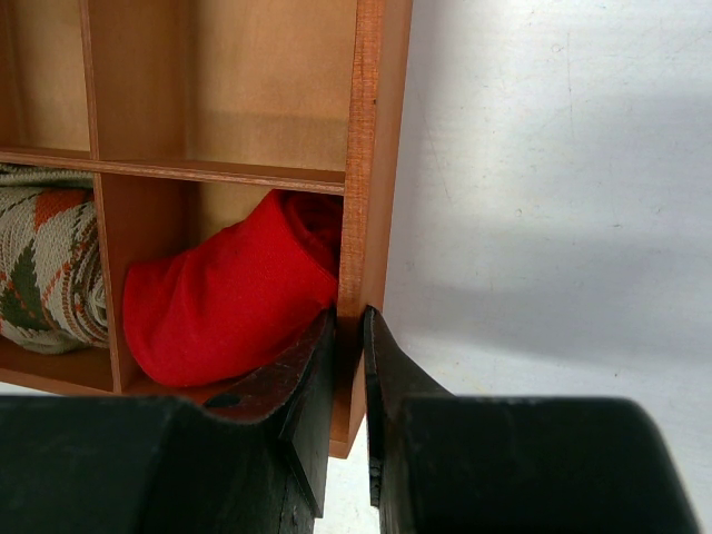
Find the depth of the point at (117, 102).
About 14.3 centimetres.
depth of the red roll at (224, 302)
About 13.7 centimetres.
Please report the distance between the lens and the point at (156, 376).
About 14.9 centimetres.
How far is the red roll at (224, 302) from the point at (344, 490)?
About 12.1 centimetres.
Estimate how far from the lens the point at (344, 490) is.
About 20.5 centimetres.
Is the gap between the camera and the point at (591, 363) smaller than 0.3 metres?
Yes.
